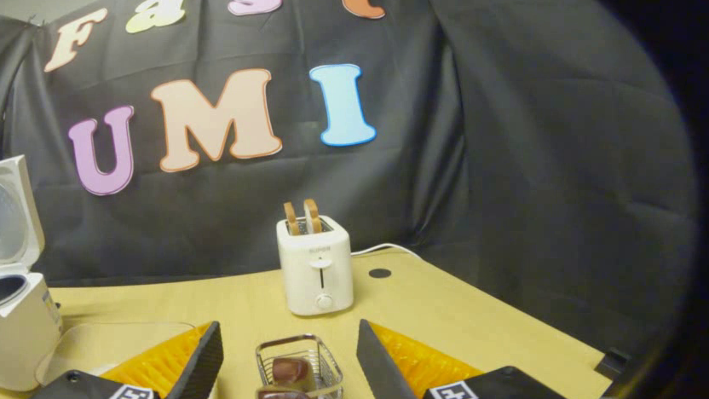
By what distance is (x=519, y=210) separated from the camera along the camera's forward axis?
0.796 meters

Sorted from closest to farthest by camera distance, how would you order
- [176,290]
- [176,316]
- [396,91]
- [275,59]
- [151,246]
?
[176,316]
[176,290]
[151,246]
[275,59]
[396,91]

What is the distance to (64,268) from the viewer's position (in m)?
0.474

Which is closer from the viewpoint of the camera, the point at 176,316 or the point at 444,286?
the point at 176,316

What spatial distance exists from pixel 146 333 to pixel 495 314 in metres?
0.669

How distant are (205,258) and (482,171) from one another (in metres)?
0.979

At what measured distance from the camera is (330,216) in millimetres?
791

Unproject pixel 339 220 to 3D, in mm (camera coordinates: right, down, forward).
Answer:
(-43, 69, 798)

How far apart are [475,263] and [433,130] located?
1.858ft

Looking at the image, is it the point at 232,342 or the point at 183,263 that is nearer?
the point at 232,342

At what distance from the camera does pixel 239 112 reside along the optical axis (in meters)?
0.710

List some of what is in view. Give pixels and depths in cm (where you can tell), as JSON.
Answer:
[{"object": "wire chopstick holder", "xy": [300, 394]}, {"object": "clear tray", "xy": [104, 347]}, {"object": "toaster", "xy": [314, 266], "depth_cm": 43.4}]

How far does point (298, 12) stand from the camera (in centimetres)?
75.0

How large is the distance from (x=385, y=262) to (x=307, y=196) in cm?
30.9

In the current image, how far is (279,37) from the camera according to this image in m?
0.735

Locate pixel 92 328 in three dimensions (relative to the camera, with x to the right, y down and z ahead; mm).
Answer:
(-520, 303, 299)

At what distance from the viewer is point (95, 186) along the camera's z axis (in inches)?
21.67

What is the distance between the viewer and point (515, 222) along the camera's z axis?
31.91 inches
